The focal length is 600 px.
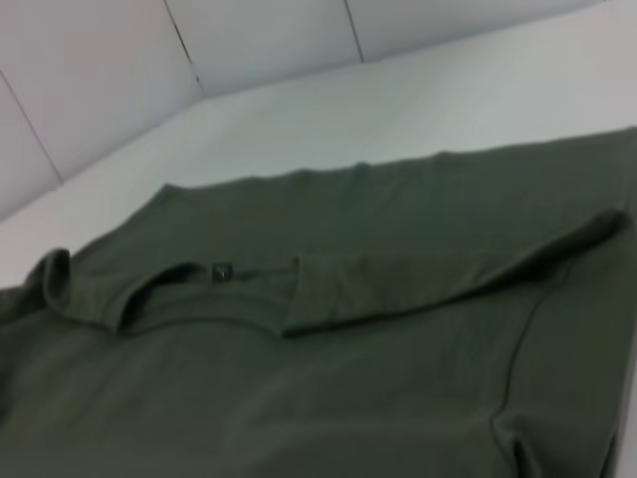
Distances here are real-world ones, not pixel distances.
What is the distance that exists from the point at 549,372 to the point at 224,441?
157 millimetres

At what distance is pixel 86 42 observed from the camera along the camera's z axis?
1052 mm

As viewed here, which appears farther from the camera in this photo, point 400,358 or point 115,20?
point 115,20

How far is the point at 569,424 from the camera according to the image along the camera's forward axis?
24.0 centimetres

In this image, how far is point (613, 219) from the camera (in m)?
0.35

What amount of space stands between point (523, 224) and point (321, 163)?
11.82 inches

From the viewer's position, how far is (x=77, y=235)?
712 mm

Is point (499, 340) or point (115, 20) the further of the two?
point (115, 20)

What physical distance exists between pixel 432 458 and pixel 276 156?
1.767 ft

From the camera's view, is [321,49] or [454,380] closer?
[454,380]

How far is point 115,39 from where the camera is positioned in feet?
3.62

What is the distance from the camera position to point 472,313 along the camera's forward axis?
1.063 feet

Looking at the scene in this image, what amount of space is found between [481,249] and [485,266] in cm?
2.8

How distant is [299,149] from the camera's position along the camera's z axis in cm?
73.2

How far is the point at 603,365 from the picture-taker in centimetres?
26.2

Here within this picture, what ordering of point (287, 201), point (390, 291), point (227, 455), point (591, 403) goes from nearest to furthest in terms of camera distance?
point (591, 403), point (227, 455), point (390, 291), point (287, 201)

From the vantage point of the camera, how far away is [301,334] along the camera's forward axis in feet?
1.19

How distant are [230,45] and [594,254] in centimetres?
98.4

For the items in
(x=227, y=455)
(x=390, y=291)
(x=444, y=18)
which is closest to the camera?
(x=227, y=455)

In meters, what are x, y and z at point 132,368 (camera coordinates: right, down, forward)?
(-0.123, 0.082, 0.390)

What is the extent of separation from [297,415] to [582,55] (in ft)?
1.91

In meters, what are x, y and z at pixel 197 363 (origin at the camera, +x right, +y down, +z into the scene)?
(-0.077, 0.075, 0.369)

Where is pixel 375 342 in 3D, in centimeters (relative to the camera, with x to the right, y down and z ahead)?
(2.8, 5.5, 33.0)
